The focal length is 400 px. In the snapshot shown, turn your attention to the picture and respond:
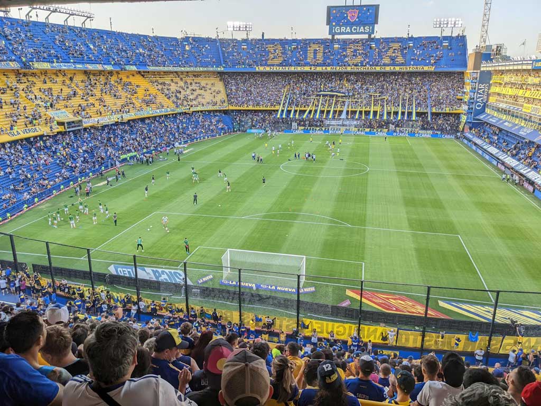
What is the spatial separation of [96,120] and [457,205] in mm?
44350

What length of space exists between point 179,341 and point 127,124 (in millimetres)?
58723

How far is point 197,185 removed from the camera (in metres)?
41.0

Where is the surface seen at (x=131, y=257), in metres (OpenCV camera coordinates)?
(-8.72, 3.40, 25.05)

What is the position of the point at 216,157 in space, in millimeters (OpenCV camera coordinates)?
(-7341, -6123, 54000)

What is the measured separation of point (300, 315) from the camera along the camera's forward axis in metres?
17.7

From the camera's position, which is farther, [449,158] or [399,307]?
[449,158]

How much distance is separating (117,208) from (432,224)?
84.9ft

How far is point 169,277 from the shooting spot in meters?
21.4

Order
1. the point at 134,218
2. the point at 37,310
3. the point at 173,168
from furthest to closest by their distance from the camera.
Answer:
the point at 173,168 > the point at 134,218 > the point at 37,310

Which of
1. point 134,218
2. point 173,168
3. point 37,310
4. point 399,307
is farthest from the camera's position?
point 173,168

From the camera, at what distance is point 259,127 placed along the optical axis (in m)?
78.4

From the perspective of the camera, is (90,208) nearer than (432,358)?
No

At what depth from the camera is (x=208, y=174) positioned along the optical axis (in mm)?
45188

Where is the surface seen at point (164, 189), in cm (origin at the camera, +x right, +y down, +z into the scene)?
(-1063, -135, 3978)

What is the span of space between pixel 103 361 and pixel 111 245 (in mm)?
25509

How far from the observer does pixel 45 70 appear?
5347 centimetres

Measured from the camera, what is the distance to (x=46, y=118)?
152ft

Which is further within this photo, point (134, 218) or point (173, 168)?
point (173, 168)

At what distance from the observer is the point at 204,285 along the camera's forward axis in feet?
66.4

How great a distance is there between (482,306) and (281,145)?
45.8 m

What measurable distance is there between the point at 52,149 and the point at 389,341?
4208 cm

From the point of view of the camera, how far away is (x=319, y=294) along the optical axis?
810 inches
